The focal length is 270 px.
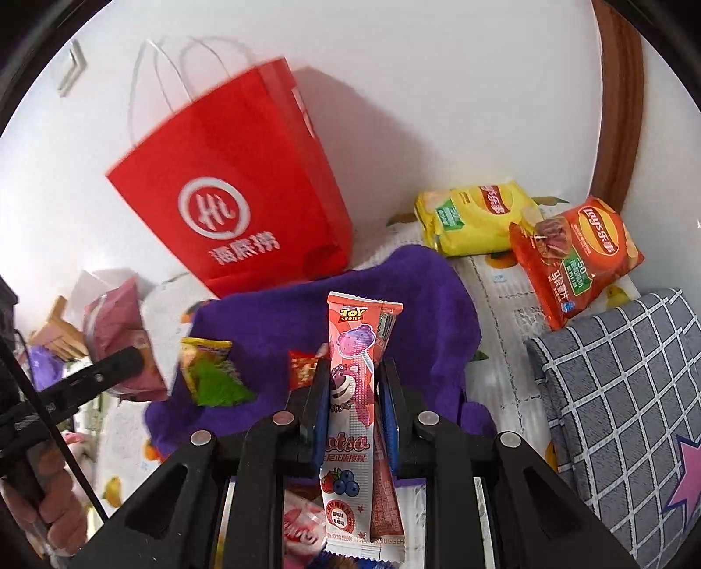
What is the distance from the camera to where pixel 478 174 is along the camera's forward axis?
0.347 meters

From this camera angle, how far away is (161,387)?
137 millimetres

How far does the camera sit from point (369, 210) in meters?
0.402

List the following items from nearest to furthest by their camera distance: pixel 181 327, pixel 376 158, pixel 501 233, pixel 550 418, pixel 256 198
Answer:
pixel 550 418 → pixel 256 198 → pixel 501 233 → pixel 376 158 → pixel 181 327

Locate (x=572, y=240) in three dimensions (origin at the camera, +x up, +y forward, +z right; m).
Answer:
(0.061, 0.215, 0.231)

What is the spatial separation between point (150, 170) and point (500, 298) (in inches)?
15.97

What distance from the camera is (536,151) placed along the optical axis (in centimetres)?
30.2

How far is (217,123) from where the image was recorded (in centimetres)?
17.8

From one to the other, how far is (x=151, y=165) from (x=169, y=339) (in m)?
0.301

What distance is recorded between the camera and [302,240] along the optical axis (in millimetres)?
300

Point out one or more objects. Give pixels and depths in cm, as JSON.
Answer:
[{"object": "purple towel", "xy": [421, 298], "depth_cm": 26.4}]

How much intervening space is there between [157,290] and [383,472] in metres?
0.619

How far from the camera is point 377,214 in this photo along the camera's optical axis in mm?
406

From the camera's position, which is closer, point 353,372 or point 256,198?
point 353,372

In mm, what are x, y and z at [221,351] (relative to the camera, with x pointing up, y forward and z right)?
(-68, 306, -169)

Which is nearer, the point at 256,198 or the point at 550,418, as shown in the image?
the point at 550,418

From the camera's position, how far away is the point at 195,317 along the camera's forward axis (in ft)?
1.101

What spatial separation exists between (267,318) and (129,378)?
0.205 metres
